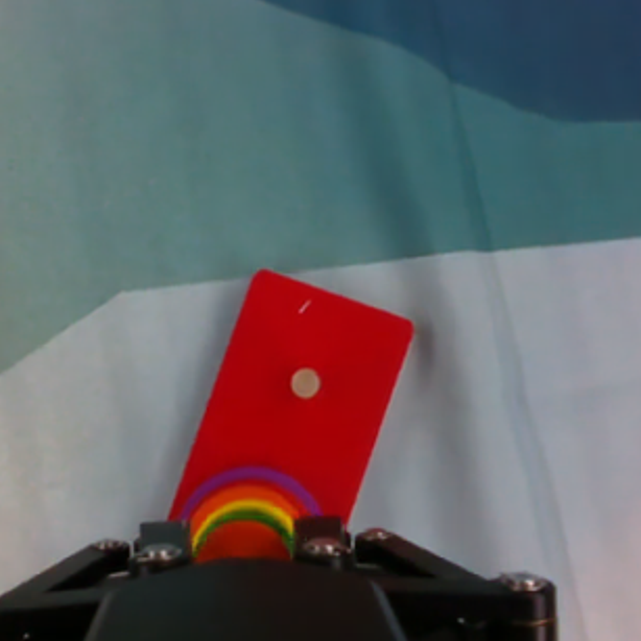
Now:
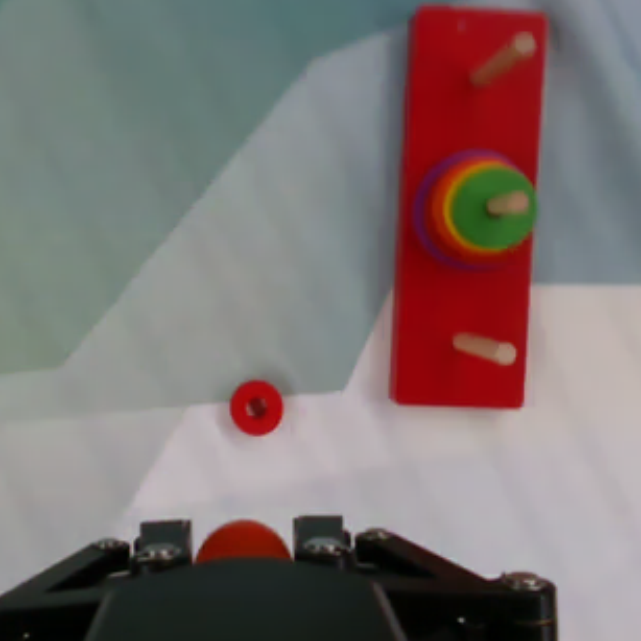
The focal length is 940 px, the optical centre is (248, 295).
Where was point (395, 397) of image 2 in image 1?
out of view
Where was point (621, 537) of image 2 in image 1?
out of view
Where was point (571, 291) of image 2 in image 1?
out of view
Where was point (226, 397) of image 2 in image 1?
out of view
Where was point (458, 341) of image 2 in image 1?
out of view
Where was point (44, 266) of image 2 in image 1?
out of view
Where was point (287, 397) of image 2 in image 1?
out of view
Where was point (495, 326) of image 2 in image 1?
out of view
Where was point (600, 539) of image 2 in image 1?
out of view
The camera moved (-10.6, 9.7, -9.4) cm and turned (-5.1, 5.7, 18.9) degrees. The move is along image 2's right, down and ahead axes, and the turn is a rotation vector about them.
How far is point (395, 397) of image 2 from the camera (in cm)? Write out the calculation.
Same point in image 1: out of view, so can't triangulate
Depth ~ 42.8 cm
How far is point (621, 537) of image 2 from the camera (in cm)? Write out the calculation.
Same point in image 1: out of view, so can't triangulate
Depth ~ 44.3 cm
